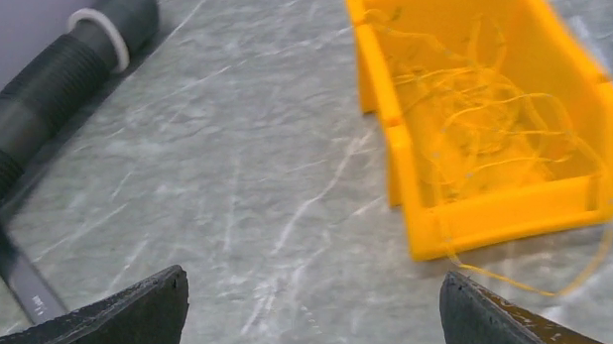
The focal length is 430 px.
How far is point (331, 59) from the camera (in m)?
0.372
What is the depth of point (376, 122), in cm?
33.0
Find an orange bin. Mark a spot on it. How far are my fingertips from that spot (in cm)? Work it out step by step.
Where the fingertips would meet: at (313, 277), depth: about 14.9 cm
Orange bin: at (503, 173), depth: about 28.9 cm
Forward = object depth - fingertip depth = 28.9 - 14.9 = 14.0 cm
Right of the fingertips: about 12.2 cm
Down from the fingertips: about -5.3 cm
Straight-line distance = sqrt(forward^2 + right^2 + down^2) = sqrt(14.0^2 + 12.2^2 + (-5.3)^2) = 19.3 cm
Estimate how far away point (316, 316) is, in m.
0.256
